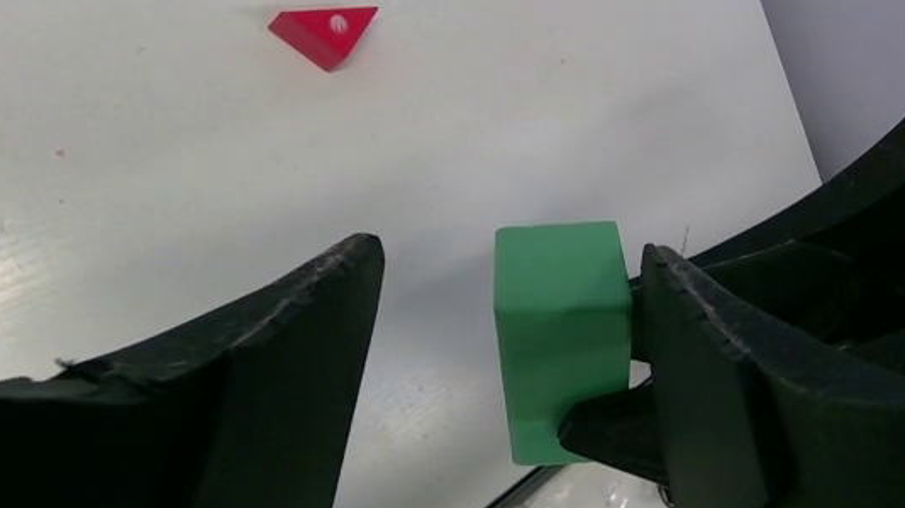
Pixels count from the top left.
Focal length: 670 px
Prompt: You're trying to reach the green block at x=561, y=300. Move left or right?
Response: right

